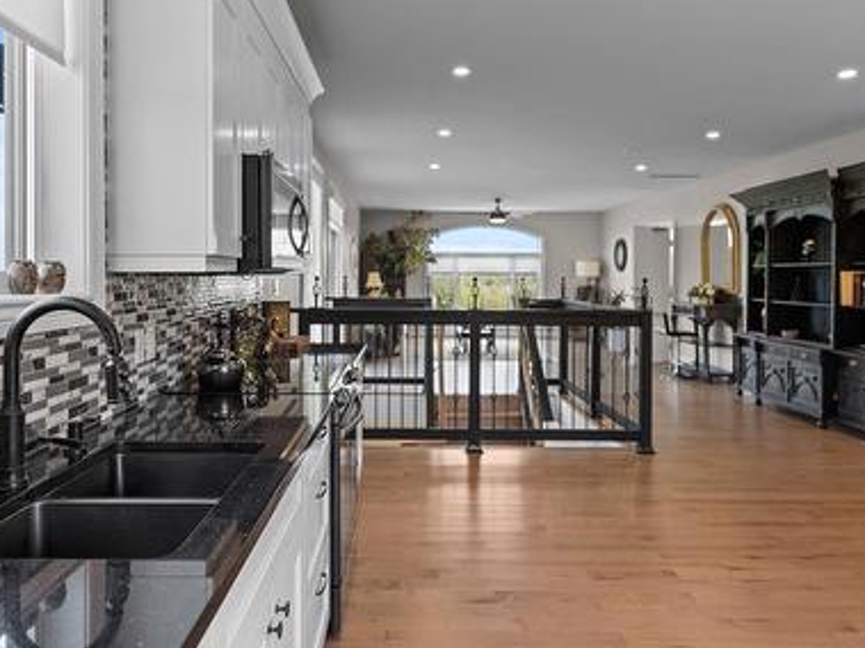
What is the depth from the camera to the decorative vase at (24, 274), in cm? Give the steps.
Edges: (22, 259), (22, 294)
True size across the line of sight ≈ 8.1 cm
Apparent size = 294 - 259 = 35 px
Focal length ≈ 760 px
Distance = focal length · true size / apparent size = 760 · 8.1 / 35 = 175.9 cm
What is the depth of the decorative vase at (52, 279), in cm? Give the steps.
Edges: (52, 259), (52, 294)
True size across the line of sight ≈ 8.3 cm
Apparent size = 294 - 259 = 35 px
Distance = focal length · true size / apparent size = 760 · 8.3 / 35 = 180.2 cm
